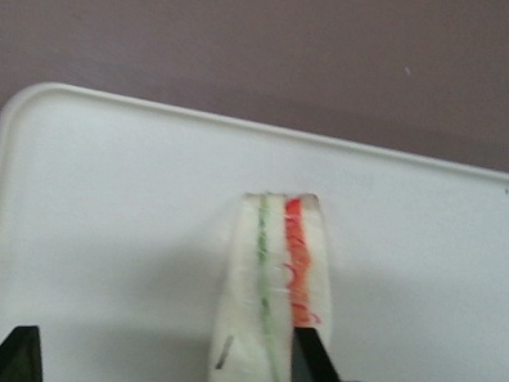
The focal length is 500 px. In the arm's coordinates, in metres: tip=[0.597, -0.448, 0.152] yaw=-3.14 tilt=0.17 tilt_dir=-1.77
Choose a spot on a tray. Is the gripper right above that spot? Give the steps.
Tray: pixel (100, 212)
Where the gripper would land: (178, 264)
Gap right in the picture ≈ -0.048 m
Gap up in the picture ≈ 0.033 m
Picture right, in the arm's axes = (cos(yaw), sin(yaw)) = (cos(-3.14), sin(-3.14)) = (-1.000, -0.002)
Picture up, in the arm's axes = (-sin(yaw), cos(yaw)) = (0.002, -1.000)
Move = gap right × picture right + gap up × picture up = -0.048 × (-1.000, -0.002) + 0.033 × (0.002, -1.000) = (0.048, -0.033) m
Target = tip + move = (0.597, -0.448) + (0.048, -0.033) = (0.645, -0.481) m
Length of the move = √(0.048² + (-0.033)²) = 0.058 m
Lined up (within 0.02 m)? 0.058 ≥ 0.02, so no
